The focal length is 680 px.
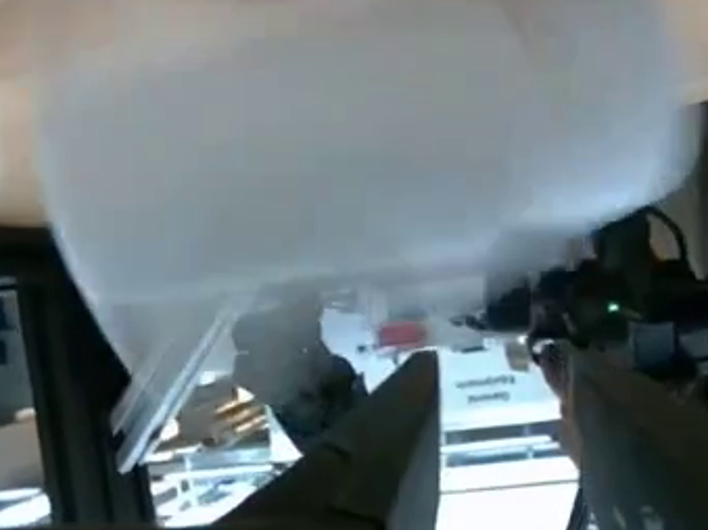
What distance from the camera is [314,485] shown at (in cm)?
6.6

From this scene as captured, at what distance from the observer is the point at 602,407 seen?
0.086 metres

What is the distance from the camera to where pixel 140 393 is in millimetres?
299

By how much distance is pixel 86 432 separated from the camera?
29.2 cm

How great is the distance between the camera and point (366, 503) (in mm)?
62

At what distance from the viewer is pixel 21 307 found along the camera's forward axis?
29.1cm

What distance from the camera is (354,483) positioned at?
0.215 feet

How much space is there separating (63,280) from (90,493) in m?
0.087

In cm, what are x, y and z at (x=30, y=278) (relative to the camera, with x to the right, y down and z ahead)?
(-12.8, 0.5, 28.7)

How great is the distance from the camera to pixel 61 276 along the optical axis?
0.962 ft

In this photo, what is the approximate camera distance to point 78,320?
29.5 centimetres

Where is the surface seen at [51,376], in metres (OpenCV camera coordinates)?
(-0.121, 0.045, 0.290)

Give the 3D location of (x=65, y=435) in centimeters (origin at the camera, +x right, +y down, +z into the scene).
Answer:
(-11.4, 6.8, 28.8)
